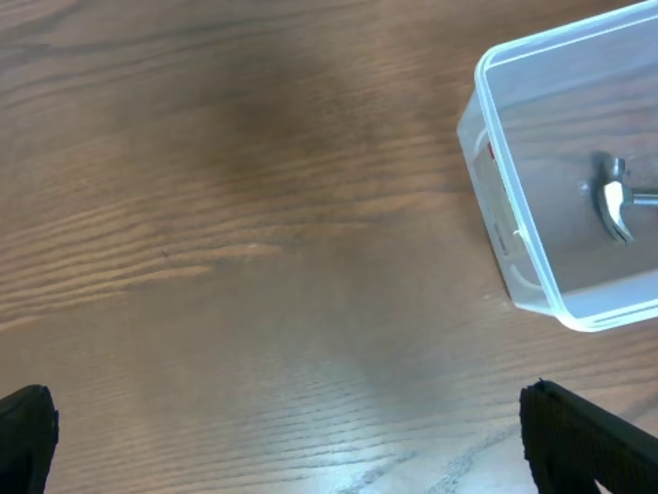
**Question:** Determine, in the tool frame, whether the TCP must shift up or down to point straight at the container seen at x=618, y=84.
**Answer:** It's up in the gripper's frame.

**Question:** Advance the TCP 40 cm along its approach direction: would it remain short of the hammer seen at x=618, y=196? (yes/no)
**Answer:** No.

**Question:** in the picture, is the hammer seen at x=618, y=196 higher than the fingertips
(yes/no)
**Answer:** Yes.

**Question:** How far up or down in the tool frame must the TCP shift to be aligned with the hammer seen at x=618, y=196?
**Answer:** Go 4.8 cm down.

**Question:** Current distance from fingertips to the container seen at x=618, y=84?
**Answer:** The gap is 42.0 cm.

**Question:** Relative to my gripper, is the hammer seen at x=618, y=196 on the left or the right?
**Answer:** Right, as far as I can tell.

